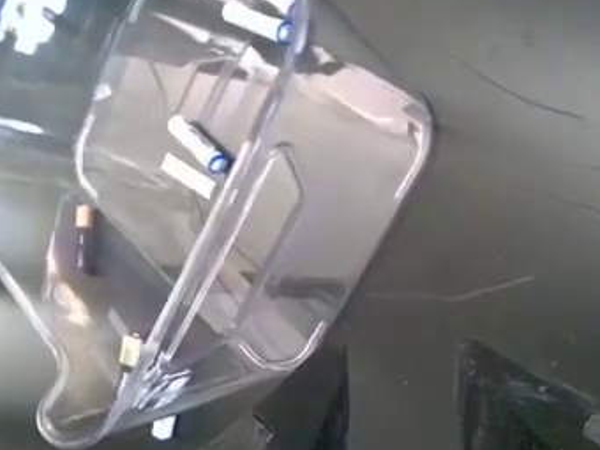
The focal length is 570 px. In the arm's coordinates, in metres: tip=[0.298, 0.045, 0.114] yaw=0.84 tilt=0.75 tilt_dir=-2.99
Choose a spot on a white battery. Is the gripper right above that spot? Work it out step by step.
White battery: pixel (269, 27)
Spot straight below the gripper: (565, 349)
Gap right in the picture ≈ -0.134 m
Gap up in the picture ≈ 0.155 m
Picture right, in the arm's axes = (cos(yaw), sin(yaw)) = (cos(0.84), sin(0.84)) = (0.667, 0.745)
Picture up, in the arm's axes = (-sin(yaw), cos(yaw)) = (-0.745, 0.667)
Move = gap right * picture right + gap up * picture up = -0.134 * (0.667, 0.745) + 0.155 * (-0.745, 0.667) = (-0.205, 0.004) m
Target = tip + move = (0.298, 0.045) + (-0.205, 0.004) = (0.093, 0.049) m
Distance to move = sqrt((-0.205)^2 + 0.004^2) = 0.205 m
Lined up (within 0.02 m)? 0.205 >= 0.02, so no
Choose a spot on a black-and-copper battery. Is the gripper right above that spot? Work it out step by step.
Black-and-copper battery: pixel (83, 212)
Spot straight below the gripper: (565, 349)
Gap right in the picture ≈ -0.279 m
Gap up in the picture ≈ 0.076 m
Picture right, in the arm's axes = (cos(yaw), sin(yaw)) = (cos(0.84), sin(0.84)) = (0.667, 0.745)
Picture up, in the arm's axes = (-sin(yaw), cos(yaw)) = (-0.745, 0.667)
Move = gap right * picture right + gap up * picture up = -0.279 * (0.667, 0.745) + 0.076 * (-0.745, 0.667) = (-0.243, -0.157) m
Target = tip + move = (0.298, 0.045) + (-0.243, -0.157) = (0.055, -0.112) m
Distance to move = sqrt((-0.243)^2 + (-0.157)^2) = 0.289 m
Lined up (within 0.02 m)? 0.289 >= 0.02, so no
